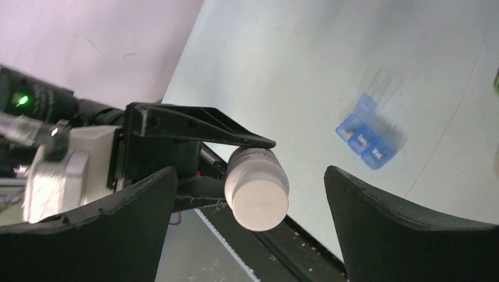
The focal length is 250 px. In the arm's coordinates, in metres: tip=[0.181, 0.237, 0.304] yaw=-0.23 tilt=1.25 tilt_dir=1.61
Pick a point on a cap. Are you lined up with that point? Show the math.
Cap: at (260, 204)
Going straight down, the gripper lands at: (276, 176)
Gap right in the image ≈ -0.010 m
Gap up in the image ≈ -0.019 m
Image right, in the arm's axes = (cos(yaw), sin(yaw)) = (cos(-0.23), sin(-0.23)) = (0.974, -0.228)
Image up, in the arm's axes = (-sin(yaw), cos(yaw)) = (0.228, 0.974)
Move = gap right · image right + gap up · image up = -0.010 · (0.974, -0.228) + (-0.019) · (0.228, 0.974) = (-0.014, -0.016) m
Target = tip + move = (0.181, 0.237) + (-0.014, -0.016) = (0.167, 0.221) m
Distance to move = √((-0.014)² + (-0.016)²) = 0.021 m
Lined up (within 0.02 m)? 0.021 ≥ 0.02, so no
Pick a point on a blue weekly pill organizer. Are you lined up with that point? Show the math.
Blue weekly pill organizer: at (368, 144)
Going straight down, the gripper lands at: (276, 176)
Gap right in the image ≈ 0.004 m
Gap up in the image ≈ 0.070 m
Image right, in the arm's axes = (cos(yaw), sin(yaw)) = (cos(-0.23), sin(-0.23)) = (0.974, -0.228)
Image up, in the arm's axes = (-sin(yaw), cos(yaw)) = (0.228, 0.974)
Move = gap right · image right + gap up · image up = 0.004 · (0.974, -0.228) + 0.070 · (0.228, 0.974) = (0.020, 0.067) m
Target = tip + move = (0.181, 0.237) + (0.020, 0.067) = (0.201, 0.304) m
Distance to move = √(0.020² + 0.067²) = 0.070 m
Lined up (within 0.02 m)? 0.070 ≥ 0.02, so no
